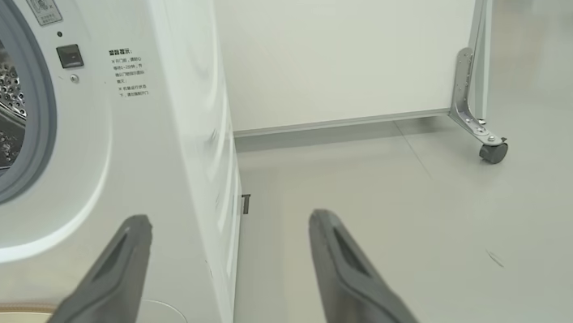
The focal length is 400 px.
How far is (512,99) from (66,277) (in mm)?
1415

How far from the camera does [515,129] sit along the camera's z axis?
1233mm

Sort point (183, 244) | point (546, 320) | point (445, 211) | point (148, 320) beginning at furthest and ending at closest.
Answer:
1. point (445, 211)
2. point (546, 320)
3. point (148, 320)
4. point (183, 244)

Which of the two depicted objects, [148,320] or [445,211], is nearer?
[148,320]

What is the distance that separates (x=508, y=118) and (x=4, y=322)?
54.36 inches

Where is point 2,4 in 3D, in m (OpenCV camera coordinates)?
(-0.274, -0.154, 0.368)

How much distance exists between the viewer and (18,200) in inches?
18.75

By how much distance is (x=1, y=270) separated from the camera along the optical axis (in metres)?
0.505

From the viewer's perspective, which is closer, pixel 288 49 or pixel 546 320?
pixel 546 320

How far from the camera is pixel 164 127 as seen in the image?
0.419 m

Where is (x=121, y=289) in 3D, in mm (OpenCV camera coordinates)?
(-36, 28, 81)

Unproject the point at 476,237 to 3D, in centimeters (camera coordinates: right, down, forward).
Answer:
(38.1, 15.5, 84.7)

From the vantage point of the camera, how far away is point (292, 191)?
1.029m

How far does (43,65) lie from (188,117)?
16.1 cm

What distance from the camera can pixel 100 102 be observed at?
0.418 metres

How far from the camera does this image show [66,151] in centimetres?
44.6

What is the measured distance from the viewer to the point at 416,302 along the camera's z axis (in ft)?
2.318

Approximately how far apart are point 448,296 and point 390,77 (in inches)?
24.41

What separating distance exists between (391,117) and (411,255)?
49.2cm

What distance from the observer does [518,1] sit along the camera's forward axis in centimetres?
262.7

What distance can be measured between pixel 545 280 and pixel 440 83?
0.592 meters

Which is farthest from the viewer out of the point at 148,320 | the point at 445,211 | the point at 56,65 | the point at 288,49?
the point at 288,49
